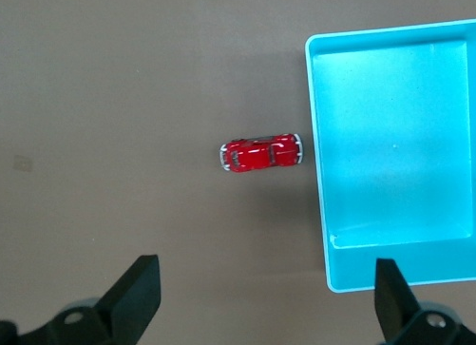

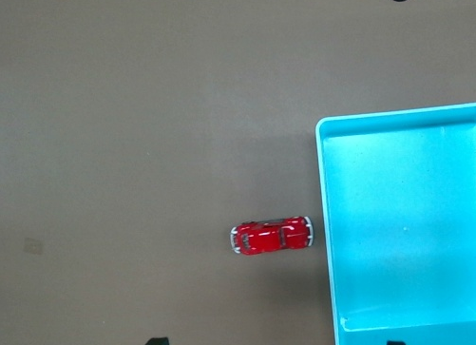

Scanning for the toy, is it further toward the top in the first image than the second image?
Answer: Yes
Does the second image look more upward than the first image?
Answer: Yes
